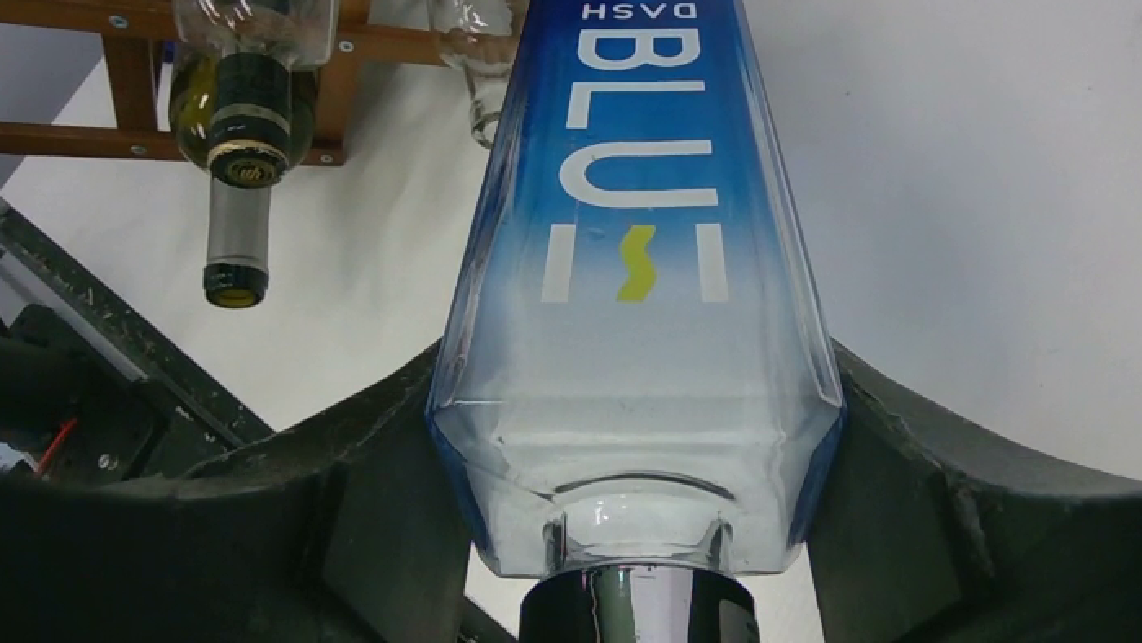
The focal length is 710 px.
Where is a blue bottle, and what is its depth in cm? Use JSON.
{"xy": [638, 394], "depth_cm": 9.9}
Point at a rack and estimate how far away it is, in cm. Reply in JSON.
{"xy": [115, 5], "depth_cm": 33.7}
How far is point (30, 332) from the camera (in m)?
0.510
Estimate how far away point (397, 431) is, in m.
0.090
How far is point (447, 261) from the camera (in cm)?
41.4
